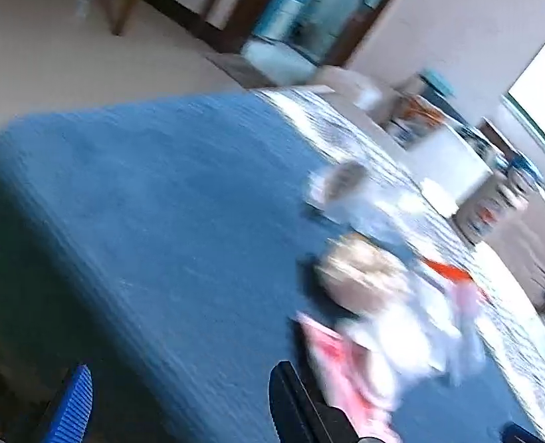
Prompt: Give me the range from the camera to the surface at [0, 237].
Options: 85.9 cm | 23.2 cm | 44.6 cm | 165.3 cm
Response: 23.2 cm

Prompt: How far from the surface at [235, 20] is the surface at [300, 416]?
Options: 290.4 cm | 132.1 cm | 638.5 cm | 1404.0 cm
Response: 290.4 cm

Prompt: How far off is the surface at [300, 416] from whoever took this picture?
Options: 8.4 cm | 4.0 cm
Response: 8.4 cm

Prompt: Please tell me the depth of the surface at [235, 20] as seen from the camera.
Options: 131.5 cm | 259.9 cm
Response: 259.9 cm

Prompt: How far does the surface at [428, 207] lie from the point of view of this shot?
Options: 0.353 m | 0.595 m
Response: 0.595 m

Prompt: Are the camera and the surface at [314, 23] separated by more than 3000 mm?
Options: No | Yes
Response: Yes

